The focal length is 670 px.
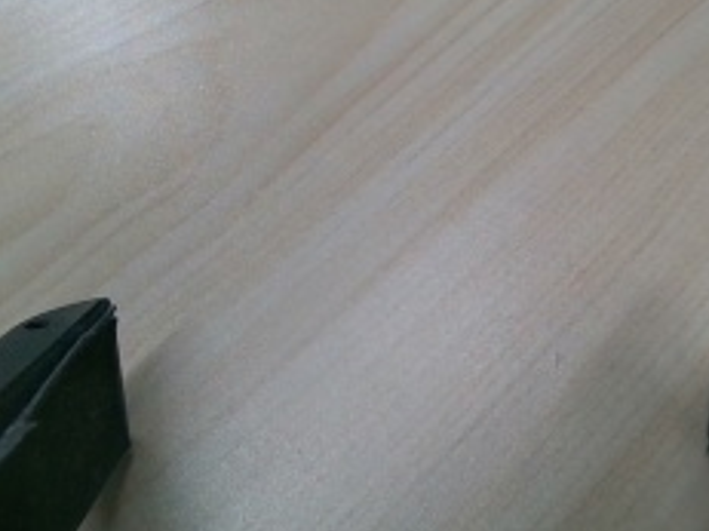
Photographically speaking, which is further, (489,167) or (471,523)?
(489,167)

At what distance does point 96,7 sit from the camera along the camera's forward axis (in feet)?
0.488

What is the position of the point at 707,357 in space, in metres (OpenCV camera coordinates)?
(0.061, 0.016, 0.115)

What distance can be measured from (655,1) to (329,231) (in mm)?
94

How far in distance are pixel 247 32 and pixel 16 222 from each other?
6.2 centimetres

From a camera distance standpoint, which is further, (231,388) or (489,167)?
(489,167)

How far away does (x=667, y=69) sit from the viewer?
143mm

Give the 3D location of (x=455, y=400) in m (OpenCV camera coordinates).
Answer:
(0.017, 0.022, 0.110)

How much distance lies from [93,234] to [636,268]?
0.100 meters

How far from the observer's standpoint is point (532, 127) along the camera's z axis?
0.136 m

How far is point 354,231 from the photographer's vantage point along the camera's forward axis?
0.124m

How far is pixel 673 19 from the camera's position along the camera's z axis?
0.490 ft

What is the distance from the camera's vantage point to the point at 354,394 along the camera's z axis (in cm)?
11.0

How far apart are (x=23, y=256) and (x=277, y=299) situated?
0.047m

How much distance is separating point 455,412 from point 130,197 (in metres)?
0.072

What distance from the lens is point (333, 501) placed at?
0.102m

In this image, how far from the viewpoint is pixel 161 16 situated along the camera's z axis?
5.82 inches

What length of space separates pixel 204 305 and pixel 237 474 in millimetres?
30

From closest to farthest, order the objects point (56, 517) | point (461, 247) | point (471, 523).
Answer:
point (56, 517) → point (471, 523) → point (461, 247)

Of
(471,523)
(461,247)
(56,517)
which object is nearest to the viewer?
(56,517)

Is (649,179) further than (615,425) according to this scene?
Yes

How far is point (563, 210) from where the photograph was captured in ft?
0.416

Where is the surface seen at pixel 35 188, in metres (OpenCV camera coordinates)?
(-0.061, -0.015, 0.127)
